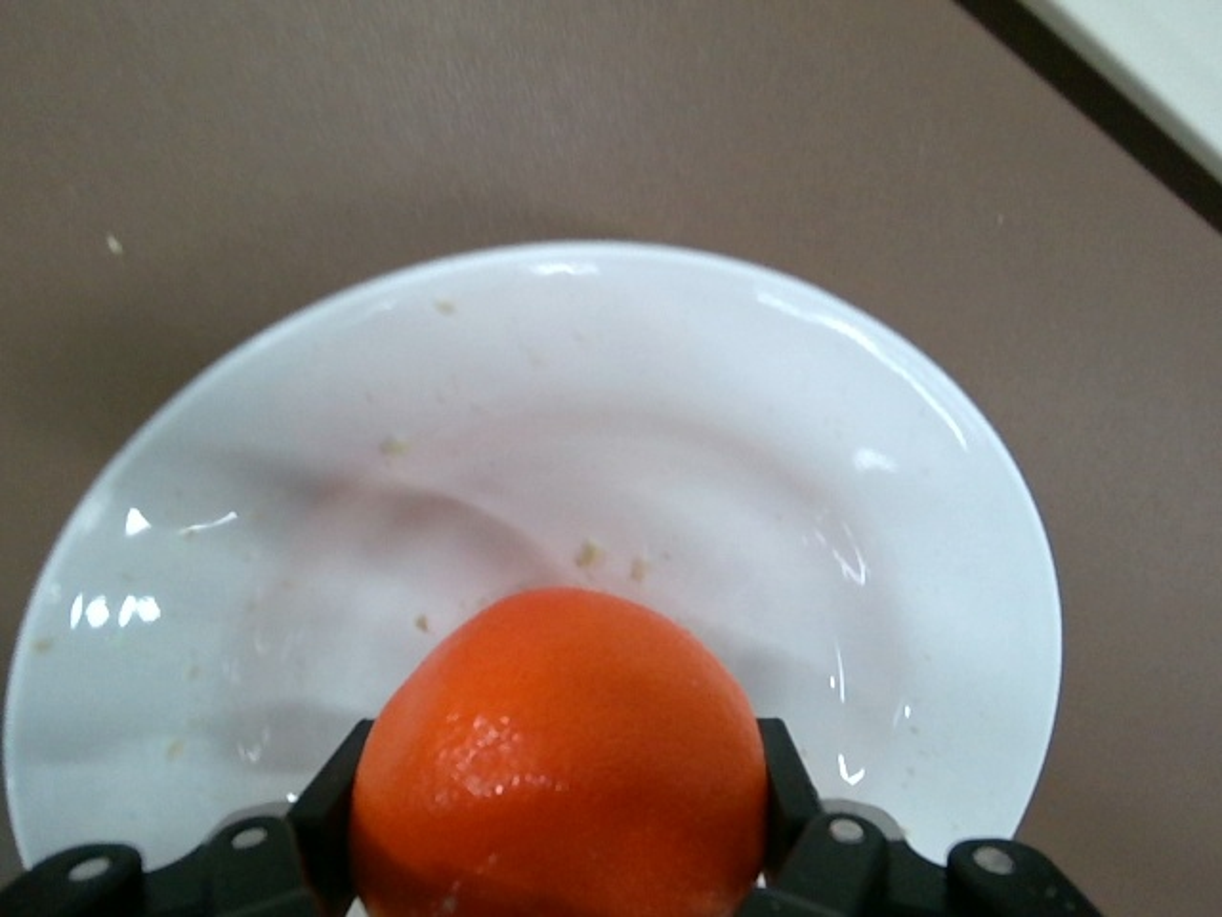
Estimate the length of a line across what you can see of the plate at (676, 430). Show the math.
Physical size ≈ 19.9 cm
Opposite edges: (51, 556), (1047, 548)
Size in pixels = sqrt((1047 - 51)^2 + (556 - 548)^2) = 996 px
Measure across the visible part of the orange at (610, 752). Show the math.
Physical size ≈ 6.7 cm
Opposite edges: (363, 752), (762, 752)
Size in pixels = 762 - 363 = 399 px
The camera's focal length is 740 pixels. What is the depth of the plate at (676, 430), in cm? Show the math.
Distance from the camera = focal length * physical size / size in pixels = 740 * 19.9 / 996 = 14.8 cm
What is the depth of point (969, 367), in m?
0.185
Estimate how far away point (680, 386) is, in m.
0.150
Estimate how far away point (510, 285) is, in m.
0.132
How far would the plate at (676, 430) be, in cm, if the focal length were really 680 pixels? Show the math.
Distance from the camera = focal length * physical size / size in pixels = 680 * 19.9 / 996 = 13.6 cm
